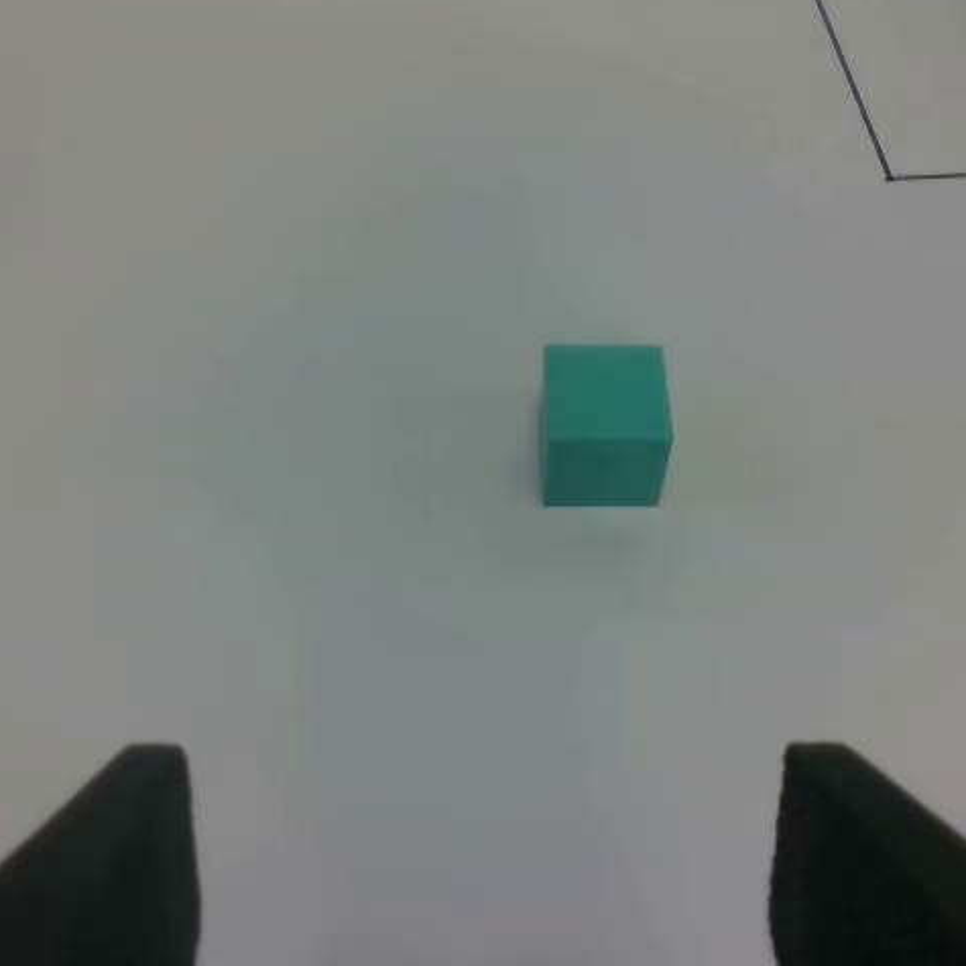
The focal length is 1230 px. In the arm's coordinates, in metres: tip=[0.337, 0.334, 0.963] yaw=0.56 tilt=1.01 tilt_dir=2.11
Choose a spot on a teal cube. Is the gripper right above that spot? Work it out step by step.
Teal cube: pixel (605, 419)
Spot straight below the gripper: below the picture
Error right in the picture ≈ 0.049 m
Error up in the picture ≈ 0.197 m
Picture right, in the arm's axes = (cos(yaw), sin(yaw)) = (cos(0.56), sin(0.56)) = (0.847, 0.531)
Picture up, in the arm's axes = (-sin(yaw), cos(yaw)) = (-0.531, 0.847)
Move = error right × picture right + error up × picture up = 0.049 × (0.847, 0.531) + 0.197 × (-0.531, 0.847) = (-0.063, 0.193) m
New position = tip + move = (0.337, 0.334) + (-0.063, 0.193) = (0.274, 0.527) m
Distance to move = √((-0.063)² + 0.193²) = 0.203 m
Lined up (within 0.02 m)? 0.203 ≥ 0.02, so no
